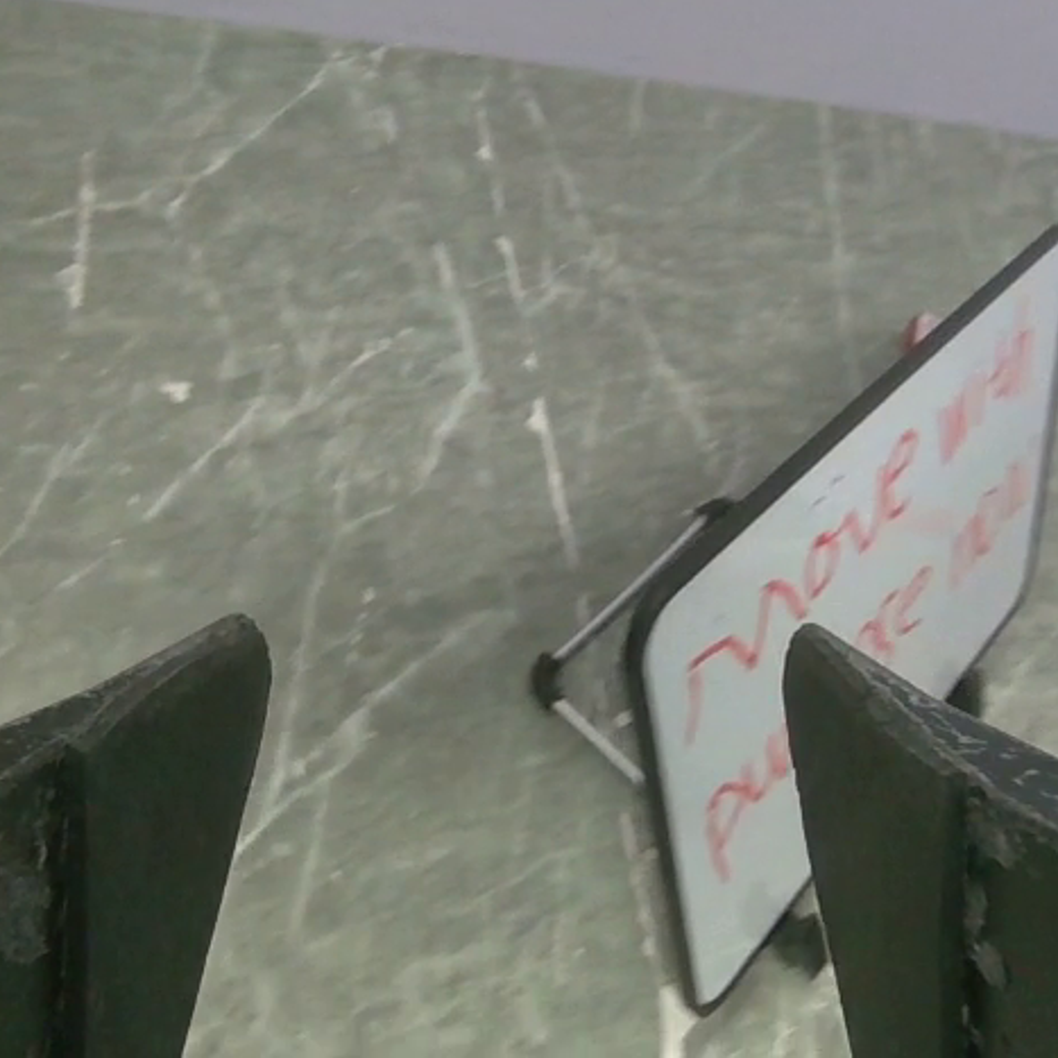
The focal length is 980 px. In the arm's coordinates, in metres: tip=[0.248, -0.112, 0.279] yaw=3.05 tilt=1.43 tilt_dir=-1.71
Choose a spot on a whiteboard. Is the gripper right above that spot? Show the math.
Whiteboard: at (877, 542)
Spot straight below the gripper: (336, 910)
Gap right in the picture ≈ 0.162 m
Gap up in the picture ≈ 0.111 m
Picture right, in the arm's axes = (cos(yaw), sin(yaw)) = (cos(3.05), sin(3.05)) = (-0.996, 0.091)
Picture up, in the arm's axes = (-sin(yaw), cos(yaw)) = (-0.091, -0.996)
Move = gap right · picture right + gap up · picture up = 0.162 · (-0.996, 0.091) + 0.111 · (-0.091, -0.996) = (-0.171, -0.096) m
New position = tip + move = (0.248, -0.112) + (-0.171, -0.096) = (0.077, -0.208) m
Length of the move = √((-0.171)² + (-0.096)²) = 0.196 m
Lined up (within 0.02 m)? 0.196 ≥ 0.02, so no
